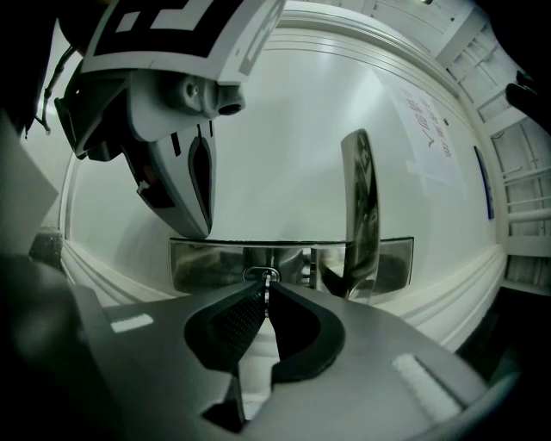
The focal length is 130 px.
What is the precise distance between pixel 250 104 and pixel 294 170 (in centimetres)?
13.1

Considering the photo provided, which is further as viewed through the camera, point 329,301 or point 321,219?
point 321,219

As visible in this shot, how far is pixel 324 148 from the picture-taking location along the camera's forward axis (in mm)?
149

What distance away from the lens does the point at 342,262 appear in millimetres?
120

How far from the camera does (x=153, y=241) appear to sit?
0.477ft

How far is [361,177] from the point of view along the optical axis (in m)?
0.077

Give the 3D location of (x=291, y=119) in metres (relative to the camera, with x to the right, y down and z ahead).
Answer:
(0.024, -0.137, 0.154)

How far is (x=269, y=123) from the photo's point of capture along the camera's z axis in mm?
155

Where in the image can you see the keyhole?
[261,276]

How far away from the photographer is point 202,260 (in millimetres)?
138

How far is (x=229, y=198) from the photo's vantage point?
149 mm

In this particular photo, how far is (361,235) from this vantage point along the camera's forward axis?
0.076 metres

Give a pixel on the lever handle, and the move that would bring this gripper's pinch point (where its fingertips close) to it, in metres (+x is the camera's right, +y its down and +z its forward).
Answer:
(361, 215), offset (0.066, -0.054, -0.029)

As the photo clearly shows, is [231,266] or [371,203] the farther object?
[231,266]

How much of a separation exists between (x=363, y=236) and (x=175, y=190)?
0.119m

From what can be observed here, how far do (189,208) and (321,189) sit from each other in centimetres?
13.3

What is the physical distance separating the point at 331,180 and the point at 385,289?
157 millimetres

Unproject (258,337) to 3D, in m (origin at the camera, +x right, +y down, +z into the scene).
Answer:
(-0.016, 0.123, 0.106)

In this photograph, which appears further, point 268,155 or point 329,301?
point 268,155

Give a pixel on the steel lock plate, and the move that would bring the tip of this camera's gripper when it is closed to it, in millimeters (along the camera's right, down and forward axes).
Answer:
(207, 263), offset (-70, 0, 30)
